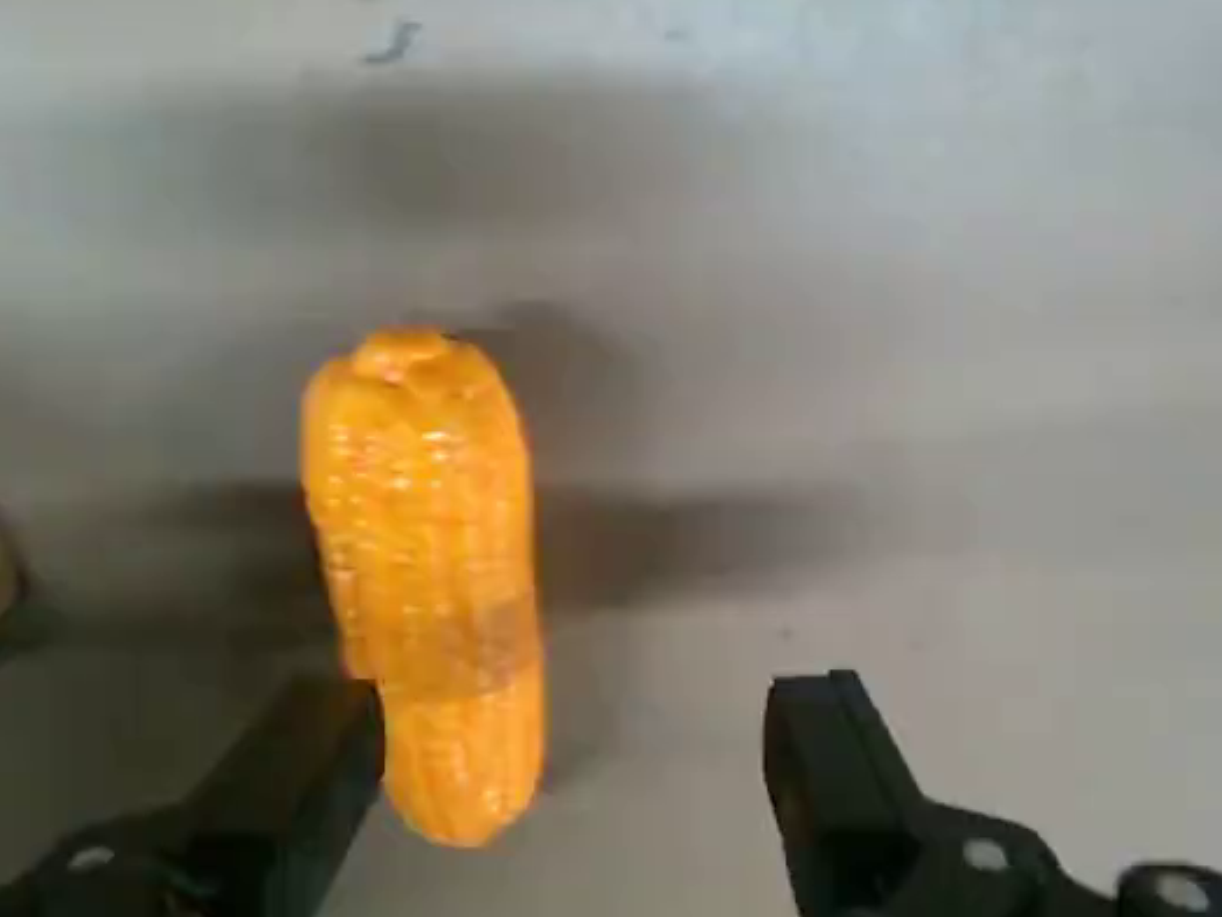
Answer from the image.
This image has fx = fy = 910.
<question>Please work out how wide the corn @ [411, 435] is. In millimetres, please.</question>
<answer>About 42 mm</answer>
